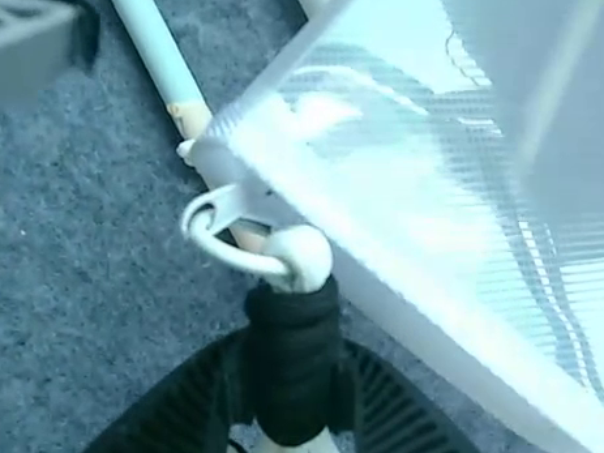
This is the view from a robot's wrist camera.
Which is further off, the point at (239, 302) or the point at (325, 409)?
a) the point at (239, 302)
b) the point at (325, 409)
a
What's the range from the camera to the point at (47, 304)?
a) 19.7cm
b) 9.9cm
c) 5.0cm
d) 39.4cm
a
depth of the point at (412, 8)
a) 12.1cm
b) 20.2cm
c) 7.3cm
d) 33.5cm
b
i need the depth for the point at (75, 411)
a) 19.5cm
b) 11.3cm
a
what depth is the point at (500, 163) at
a) 34.2cm
b) 19.9cm
b
The point at (325, 409) to the point at (412, 8), how far?
a) 3.4cm
b) 14.3cm
c) 7.0cm
b
I want to know how far the point at (502, 448) is from the camera.
a) 19.4cm
b) 4.1cm
c) 1.9cm
d) 8.9cm
a
